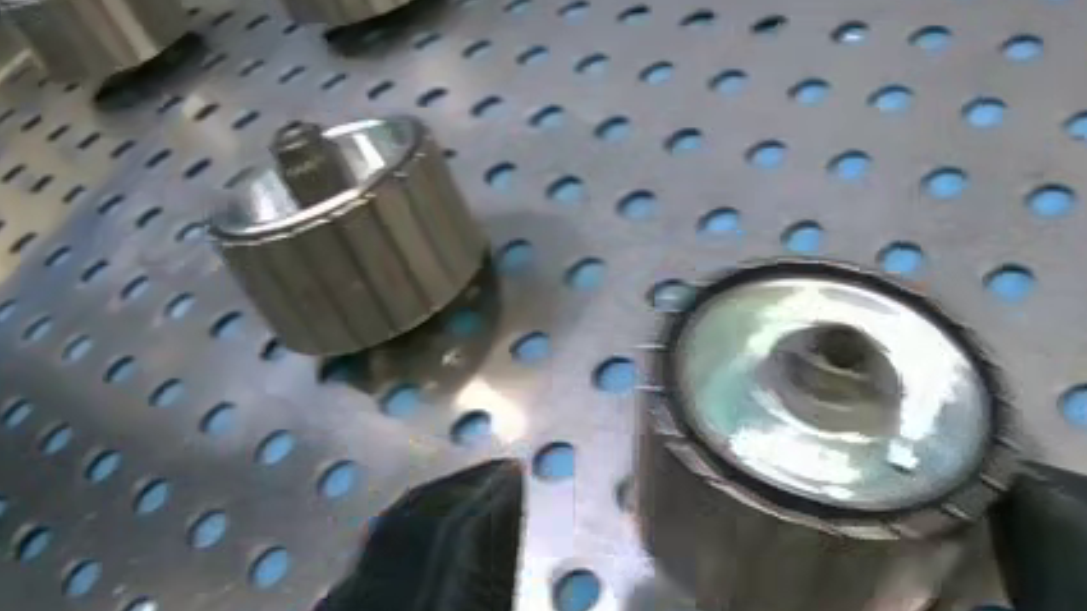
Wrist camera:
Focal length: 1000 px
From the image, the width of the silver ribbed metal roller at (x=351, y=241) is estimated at 1.5 inches.
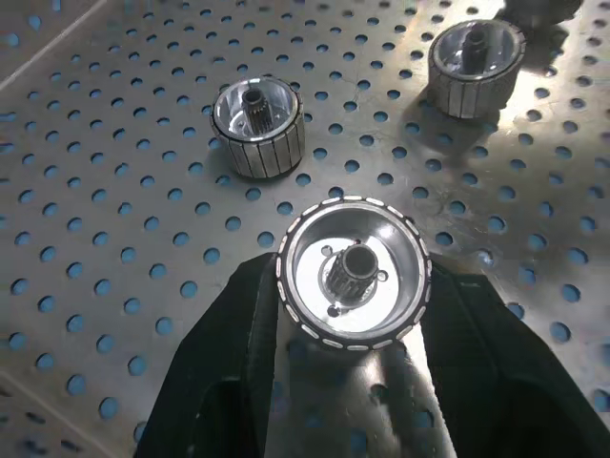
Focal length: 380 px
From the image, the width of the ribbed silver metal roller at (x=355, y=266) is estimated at 1.5 inches.
